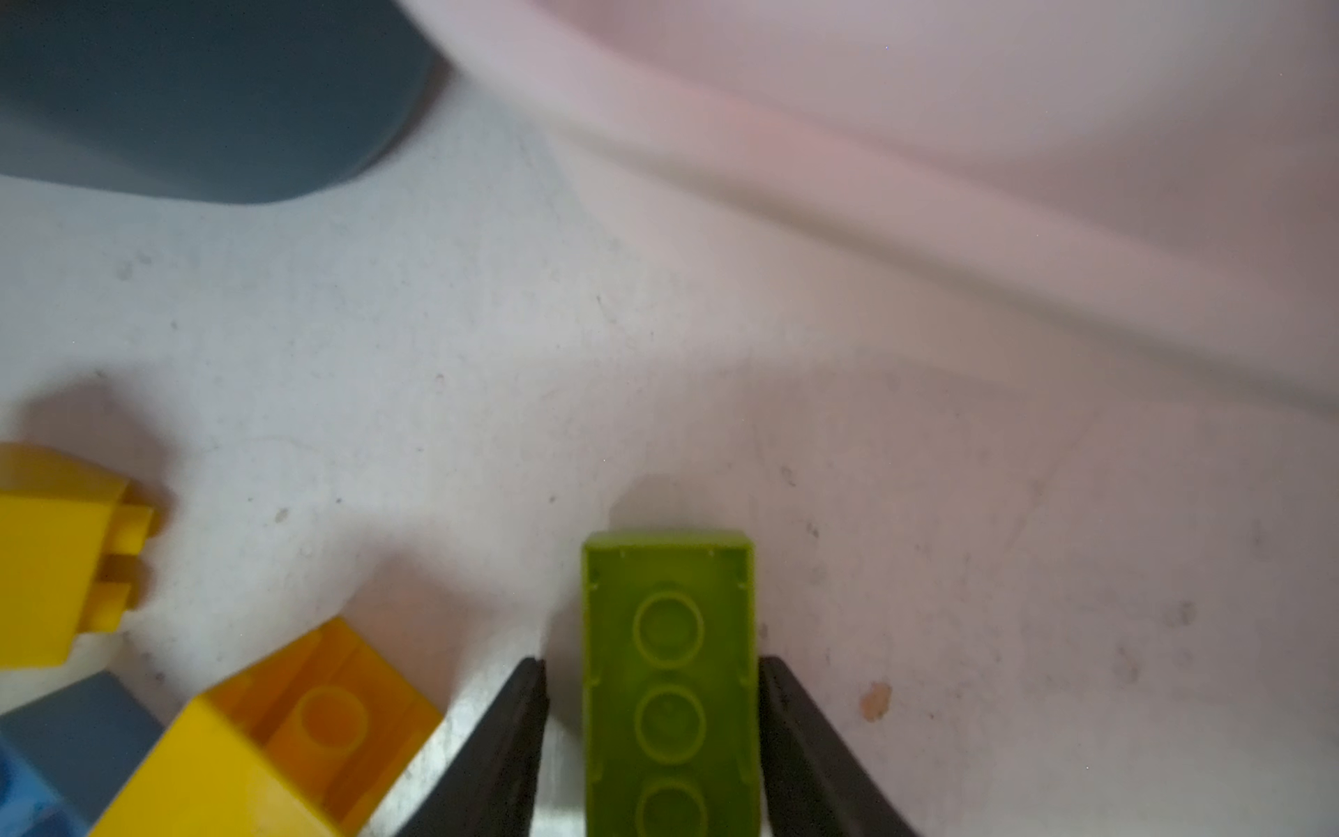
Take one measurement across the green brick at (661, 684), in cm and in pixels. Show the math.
Actual size ~ 3.1 cm
Opposite edges: (584, 686), (757, 683)
Size in the image = sqrt((757 - 584)**2 + (686 - 683)**2) = 173 px
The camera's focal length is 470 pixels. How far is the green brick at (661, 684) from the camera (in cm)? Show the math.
Depth = focal length * actual size / size in the image = 470 * 3.1 / 173 = 8.4 cm
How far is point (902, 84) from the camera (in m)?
0.10
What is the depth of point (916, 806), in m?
0.10
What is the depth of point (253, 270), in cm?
10.2
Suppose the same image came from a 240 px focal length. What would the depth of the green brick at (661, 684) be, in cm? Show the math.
Depth = focal length * actual size / size in the image = 240 * 3.1 / 173 = 4.3 cm
